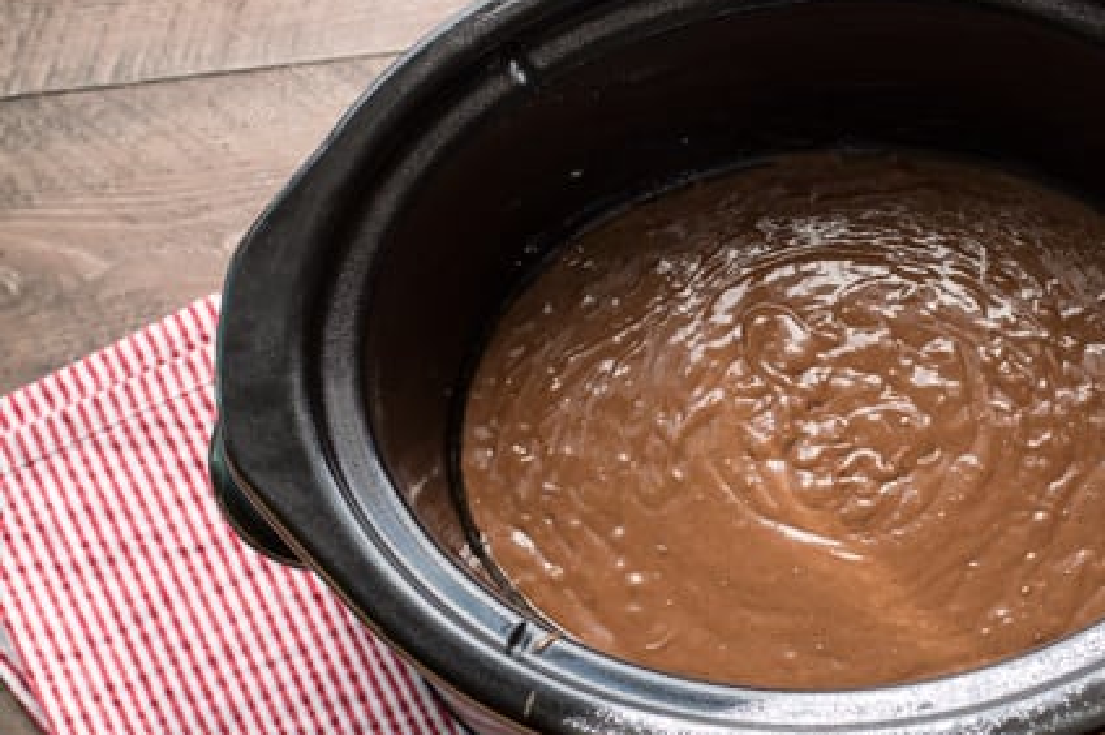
Query: Work out how far the dark rim of pot @ (916, 720) is from the camera's viewpoint. Use a full sentence.
Result: Relative to the camera, the dark rim of pot @ (916, 720) sits at a depth of 77 centimetres.
Query: Estimate the distance that separates the dark rim of pot @ (916, 720) and the slow cooker handle @ (246, 509). Use a full sentence.
Result: Taking depth into account, the dark rim of pot @ (916, 720) and the slow cooker handle @ (246, 509) are 23 centimetres apart.
Query: Please report the distance between the lens and the slow cooker handle @ (246, 509). Use a full sentence.
Result: The slow cooker handle @ (246, 509) has a depth from the camera of 85 centimetres.
Query: I'd like the distance from the camera to the spot at pixel (1015, 522). Use a full sentence.
Result: The estimated depth of the spot at pixel (1015, 522) from the camera is 92 centimetres.
Query: In this picture, how far from the camera is the spot at pixel (173, 298)? Use a full sentence.
Result: The depth of the spot at pixel (173, 298) is 106 centimetres.
Query: Estimate how far from the lens the spot at pixel (40, 475) is. Use a full sentence.
Result: The spot at pixel (40, 475) is at a depth of 101 centimetres.
